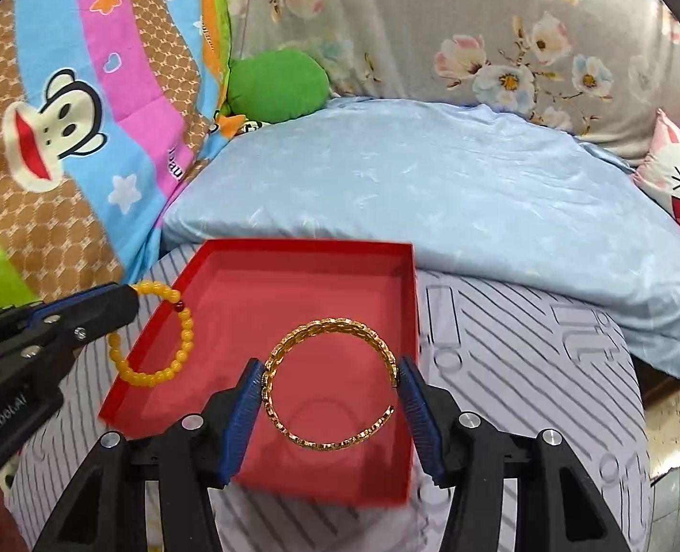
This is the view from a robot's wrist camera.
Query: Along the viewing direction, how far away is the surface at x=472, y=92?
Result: about 78.3 centimetres
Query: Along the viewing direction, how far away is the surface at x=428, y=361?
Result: about 24.4 centimetres
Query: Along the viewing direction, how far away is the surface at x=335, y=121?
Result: about 73.9 centimetres
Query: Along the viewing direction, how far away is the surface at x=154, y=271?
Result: about 37.3 centimetres
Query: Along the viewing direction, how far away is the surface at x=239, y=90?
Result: about 72.8 centimetres
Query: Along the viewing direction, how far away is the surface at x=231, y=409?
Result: about 8.0 centimetres
